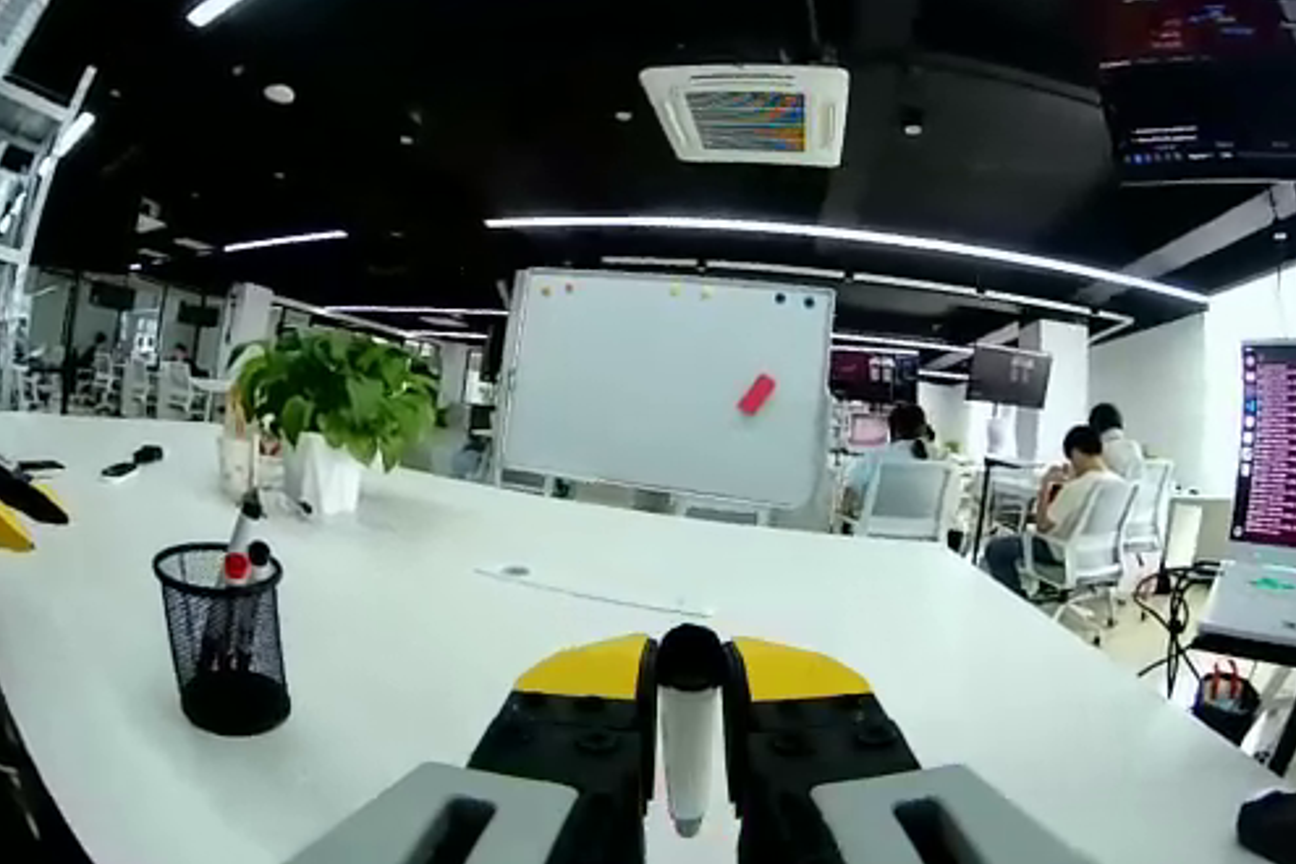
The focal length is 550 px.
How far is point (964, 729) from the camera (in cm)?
31.6
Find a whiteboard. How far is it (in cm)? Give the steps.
Pixel: (632, 367)
Opposite edges: (502, 372), (828, 399)
Apparent size = sqrt((828 - 502)^2 + (399 - 372)^2) = 327 px
Actual size: about 93.0 cm
Distance from the camera = focal length * actual size / apparent size = 550 * 93.0 / 327 = 156.4 cm
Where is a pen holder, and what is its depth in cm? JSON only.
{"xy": [223, 627], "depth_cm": 20.4}
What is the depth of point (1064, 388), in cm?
497.8
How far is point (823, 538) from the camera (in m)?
1.08
